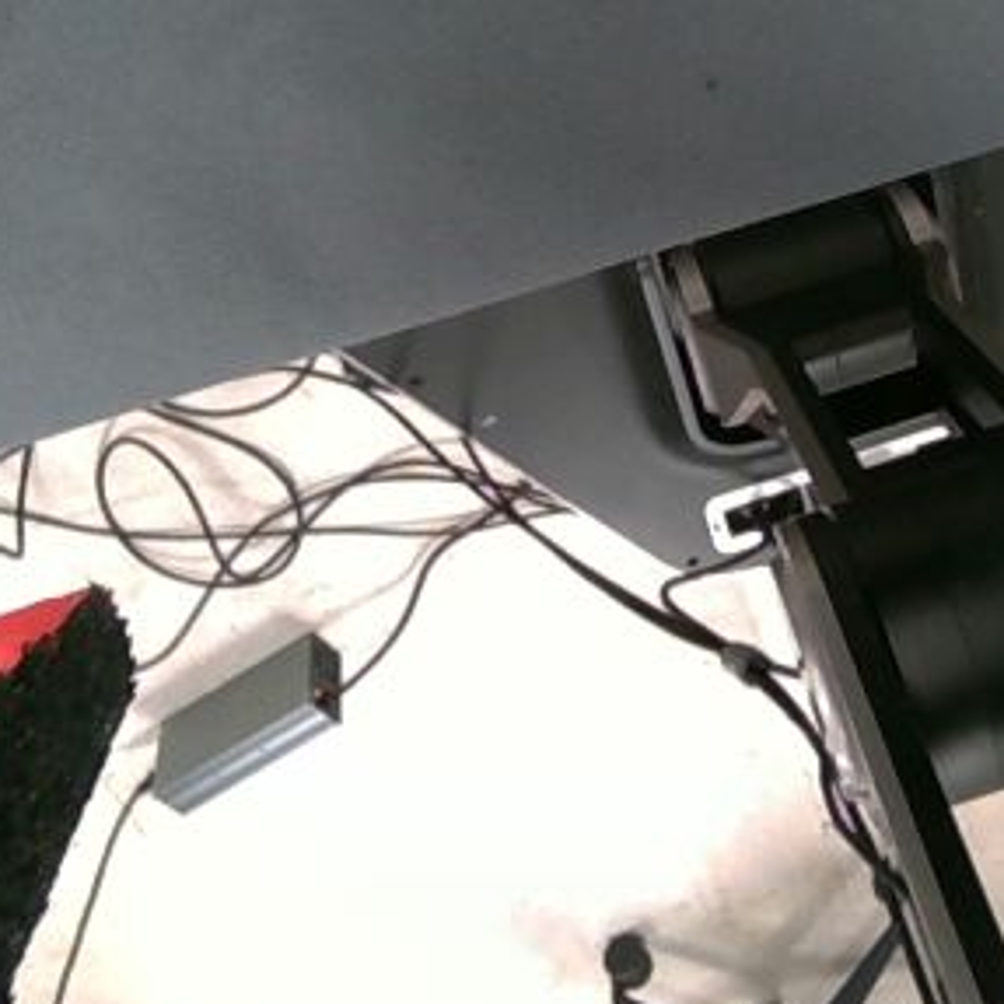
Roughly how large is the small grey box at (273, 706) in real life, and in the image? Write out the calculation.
True span ~ 22.8 cm
Edges: (155, 778), (338, 668)
Span in the image = sqrt((338 - 155)**2 + (778 - 668)**2) = 214 px
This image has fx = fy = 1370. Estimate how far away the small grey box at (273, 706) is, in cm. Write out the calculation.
Distance = focal length * true span / span in the image = 1370 * 22.8 / 214 = 146.0 cm
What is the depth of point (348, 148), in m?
0.194
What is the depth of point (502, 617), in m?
1.440
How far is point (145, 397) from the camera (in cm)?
20.9
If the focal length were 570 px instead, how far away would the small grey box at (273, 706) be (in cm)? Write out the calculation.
Distance = focal length * true span / span in the image = 570 * 22.8 / 214 = 60.7 cm
